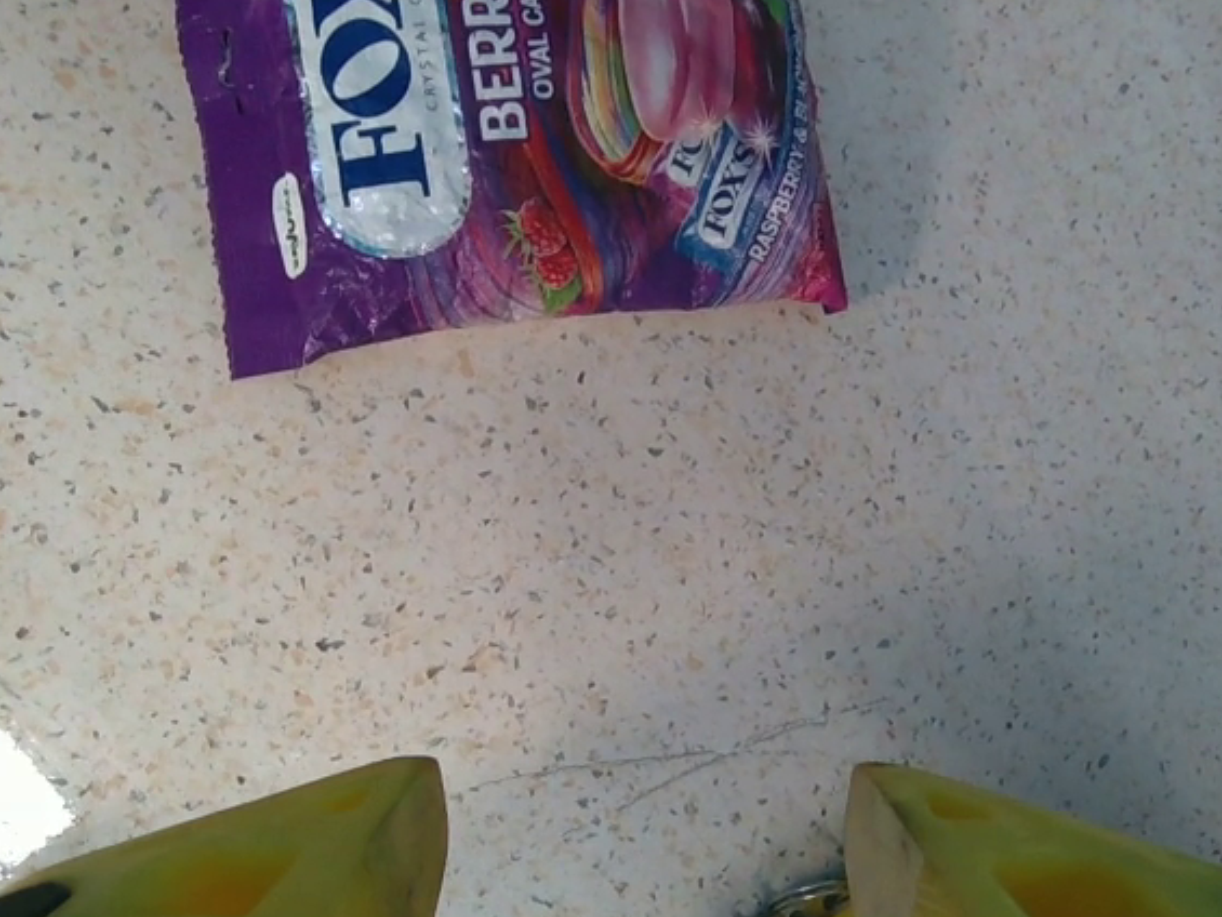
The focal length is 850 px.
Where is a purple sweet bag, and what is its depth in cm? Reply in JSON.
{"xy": [515, 154], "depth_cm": 19.4}
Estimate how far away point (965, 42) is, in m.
0.275
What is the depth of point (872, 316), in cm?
25.8
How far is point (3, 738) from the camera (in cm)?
18.2
